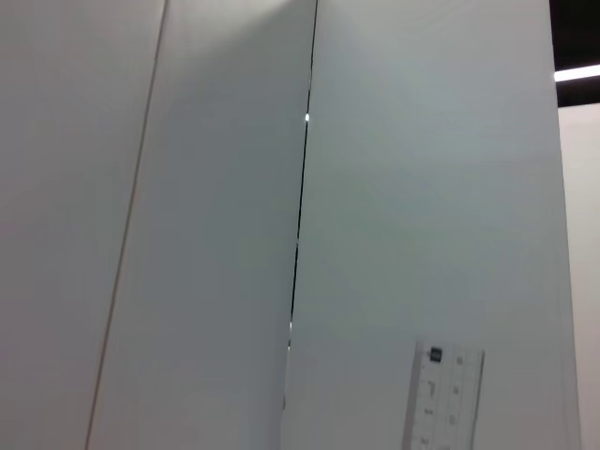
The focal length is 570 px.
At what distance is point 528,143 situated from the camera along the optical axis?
0.857 metres

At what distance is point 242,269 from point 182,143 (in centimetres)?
20.2

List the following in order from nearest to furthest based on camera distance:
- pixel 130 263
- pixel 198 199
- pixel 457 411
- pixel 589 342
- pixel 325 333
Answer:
pixel 130 263 < pixel 198 199 < pixel 457 411 < pixel 325 333 < pixel 589 342

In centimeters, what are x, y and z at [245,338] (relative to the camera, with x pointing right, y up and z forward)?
(-6.6, -15.1, 77.3)

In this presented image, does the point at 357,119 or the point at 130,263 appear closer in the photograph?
the point at 130,263

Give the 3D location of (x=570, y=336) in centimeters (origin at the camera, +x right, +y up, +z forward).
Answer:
(36.3, -14.2, 75.6)

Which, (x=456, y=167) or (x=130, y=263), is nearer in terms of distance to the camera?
(x=130, y=263)

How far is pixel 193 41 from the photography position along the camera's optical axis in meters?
0.694

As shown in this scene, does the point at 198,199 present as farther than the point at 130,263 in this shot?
Yes

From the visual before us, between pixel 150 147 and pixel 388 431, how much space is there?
1.655 ft

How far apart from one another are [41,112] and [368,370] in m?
0.571

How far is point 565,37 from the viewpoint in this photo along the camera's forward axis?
3.730 meters

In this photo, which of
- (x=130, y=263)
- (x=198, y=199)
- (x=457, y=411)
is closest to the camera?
(x=130, y=263)

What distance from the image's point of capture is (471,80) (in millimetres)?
929

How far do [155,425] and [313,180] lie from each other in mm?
514

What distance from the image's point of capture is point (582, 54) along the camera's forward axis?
3.822m

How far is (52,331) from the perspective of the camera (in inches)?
18.68

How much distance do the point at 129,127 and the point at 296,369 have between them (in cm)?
47.3

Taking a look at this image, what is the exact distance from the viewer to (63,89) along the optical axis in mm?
497

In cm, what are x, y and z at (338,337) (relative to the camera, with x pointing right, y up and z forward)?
(6.9, -16.7, 87.2)

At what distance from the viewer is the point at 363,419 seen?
2.687 ft

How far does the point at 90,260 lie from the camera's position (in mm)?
516

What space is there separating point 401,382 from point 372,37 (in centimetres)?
60.4
